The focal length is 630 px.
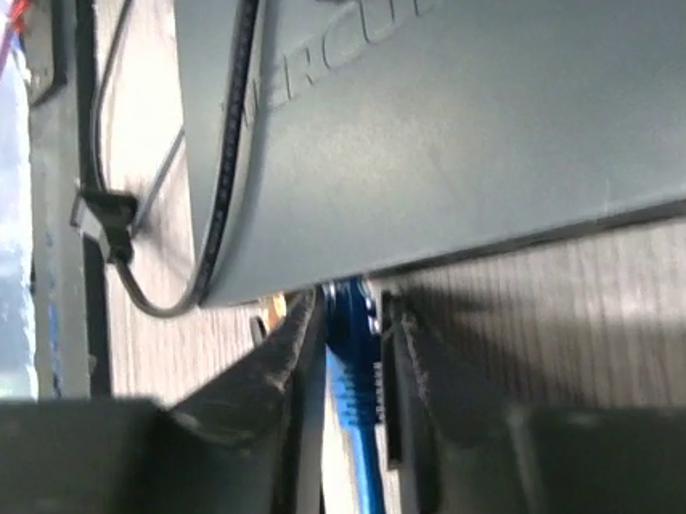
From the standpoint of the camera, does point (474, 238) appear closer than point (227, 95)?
Yes

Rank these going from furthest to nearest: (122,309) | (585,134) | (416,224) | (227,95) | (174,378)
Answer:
1. (122,309)
2. (174,378)
3. (227,95)
4. (416,224)
5. (585,134)

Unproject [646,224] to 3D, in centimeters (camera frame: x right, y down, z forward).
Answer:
(5.1, -0.6, 10.3)

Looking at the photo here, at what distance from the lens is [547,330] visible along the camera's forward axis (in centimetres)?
12.0

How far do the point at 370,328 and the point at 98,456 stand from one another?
110 mm

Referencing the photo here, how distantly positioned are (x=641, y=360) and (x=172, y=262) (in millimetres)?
201

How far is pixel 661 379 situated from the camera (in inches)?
4.05

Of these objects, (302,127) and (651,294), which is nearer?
(651,294)

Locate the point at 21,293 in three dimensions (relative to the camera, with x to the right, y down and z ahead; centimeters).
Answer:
(-23.7, 2.6, 47.3)

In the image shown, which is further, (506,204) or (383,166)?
(383,166)

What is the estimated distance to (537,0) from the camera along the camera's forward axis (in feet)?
0.297

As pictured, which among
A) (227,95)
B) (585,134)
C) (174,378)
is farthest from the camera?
(174,378)

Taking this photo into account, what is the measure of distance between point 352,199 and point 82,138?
0.283m

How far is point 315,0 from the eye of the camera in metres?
0.136

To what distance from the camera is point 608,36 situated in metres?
0.082

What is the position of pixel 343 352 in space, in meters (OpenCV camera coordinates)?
(0.000, 0.021, 0.140)

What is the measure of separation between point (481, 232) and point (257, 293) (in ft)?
0.245

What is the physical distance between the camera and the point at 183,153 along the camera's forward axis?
25.3cm

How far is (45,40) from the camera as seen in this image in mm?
385

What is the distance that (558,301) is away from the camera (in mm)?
118

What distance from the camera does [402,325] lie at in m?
0.120

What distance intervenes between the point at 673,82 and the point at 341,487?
0.138 meters

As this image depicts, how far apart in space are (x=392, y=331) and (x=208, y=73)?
9.7 centimetres
